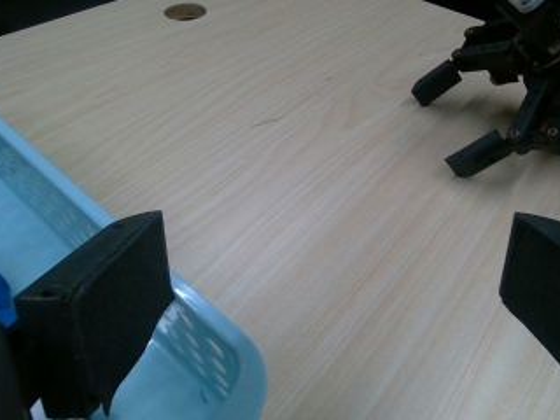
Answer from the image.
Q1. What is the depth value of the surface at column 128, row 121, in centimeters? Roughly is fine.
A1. approx. 32cm

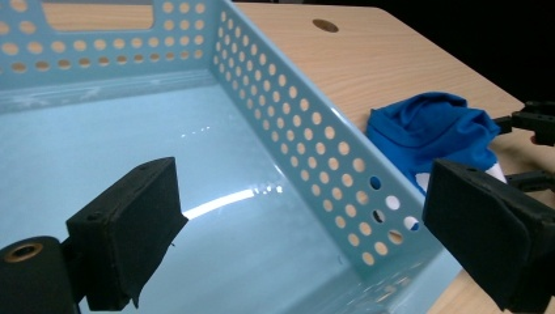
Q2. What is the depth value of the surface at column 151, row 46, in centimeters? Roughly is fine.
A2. approx. 27cm

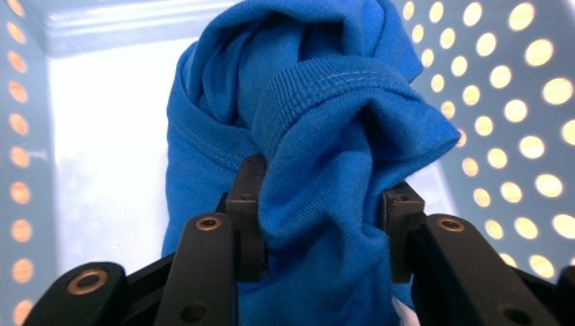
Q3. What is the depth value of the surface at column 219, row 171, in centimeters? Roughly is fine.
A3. approx. 10cm

